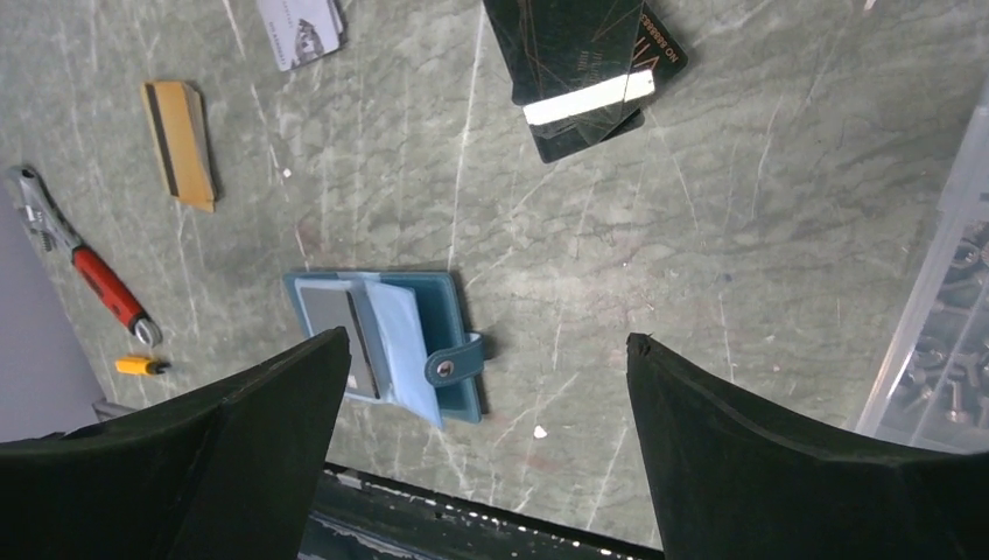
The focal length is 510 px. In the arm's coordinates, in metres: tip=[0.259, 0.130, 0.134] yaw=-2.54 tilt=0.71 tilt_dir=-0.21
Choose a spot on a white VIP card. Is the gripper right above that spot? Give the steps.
White VIP card: pixel (300, 28)
Where the gripper would land: (621, 234)
Offset right in the image: about -0.195 m
Offset up in the image: about 0.099 m
Image right, in the arm's axes = (cos(yaw), sin(yaw)) = (cos(-2.54), sin(-2.54)) = (-0.824, -0.566)
Image up, in the arm's axes = (-sin(yaw), cos(yaw)) = (0.566, -0.824)
Move = offset right * image right + offset up * image up = -0.195 * (-0.824, -0.566) + 0.099 * (0.566, -0.824) = (0.217, 0.029) m
Goal = tip + move = (0.259, 0.130) + (0.217, 0.029) = (0.476, 0.159) m
Distance to move = sqrt(0.217^2 + 0.029^2) = 0.219 m
Lined up (within 0.02 m)? 0.219 >= 0.02, so no
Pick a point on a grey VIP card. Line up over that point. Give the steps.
Grey VIP card: pixel (328, 303)
Where the gripper would land: (621, 234)
Offset right in the image: about -0.197 m
Offset up in the image: about -0.076 m
Image right, in the arm's axes = (cos(yaw), sin(yaw)) = (cos(-2.54), sin(-2.54)) = (-0.824, -0.566)
Image up, in the arm's axes = (-sin(yaw), cos(yaw)) = (0.566, -0.824)
Move = offset right * image right + offset up * image up = -0.197 * (-0.824, -0.566) + (-0.076) * (0.566, -0.824) = (0.119, 0.174) m
Goal = tip + move = (0.259, 0.130) + (0.119, 0.174) = (0.378, 0.304) m
Distance to move = sqrt(0.119^2 + 0.174^2) = 0.211 m
Lined up before the move (within 0.02 m)? 0.211 >= 0.02, so no
